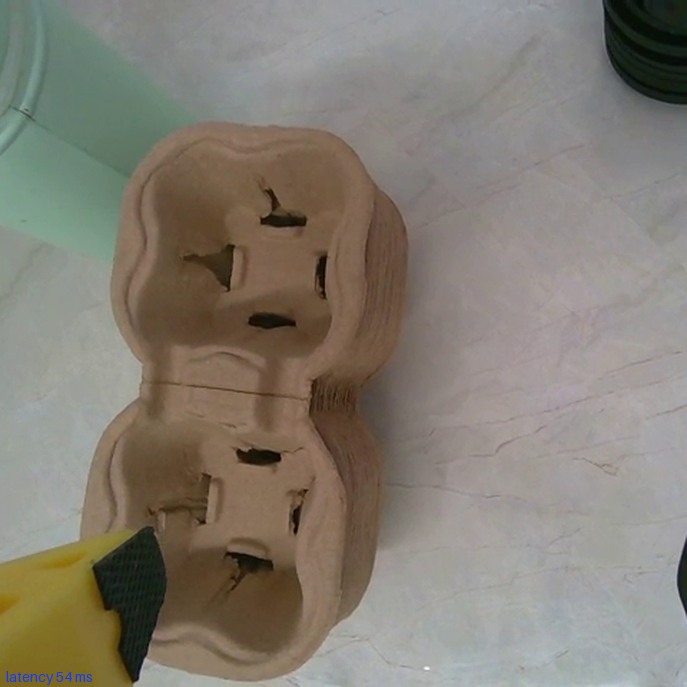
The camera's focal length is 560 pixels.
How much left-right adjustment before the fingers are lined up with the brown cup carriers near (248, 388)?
Maybe 0.064m to the left.

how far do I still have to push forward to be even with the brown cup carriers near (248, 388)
The brown cup carriers near (248, 388): 0.115m.

